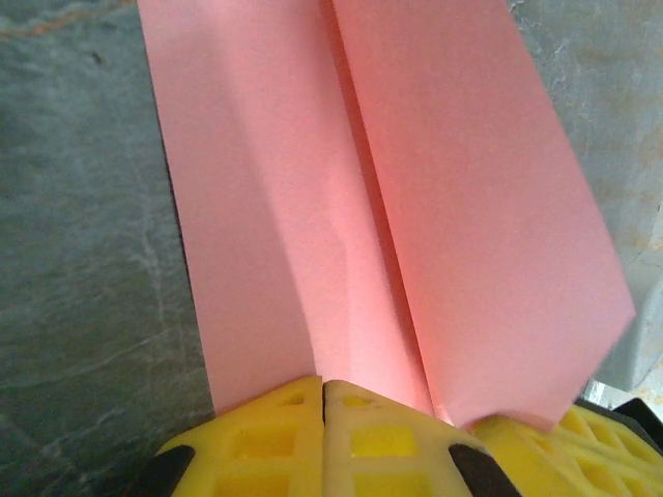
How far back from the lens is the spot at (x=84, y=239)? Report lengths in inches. Estimated at 2.1 inches.
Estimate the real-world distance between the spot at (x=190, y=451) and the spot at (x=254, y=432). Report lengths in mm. Roughly 12 millimeters in a straight line.
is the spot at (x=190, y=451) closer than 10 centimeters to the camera Yes
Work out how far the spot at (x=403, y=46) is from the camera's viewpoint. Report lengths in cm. About 7.8 centimeters.
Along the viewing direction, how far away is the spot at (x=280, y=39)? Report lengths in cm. Depth: 6.7 centimeters.
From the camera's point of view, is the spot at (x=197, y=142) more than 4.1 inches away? No
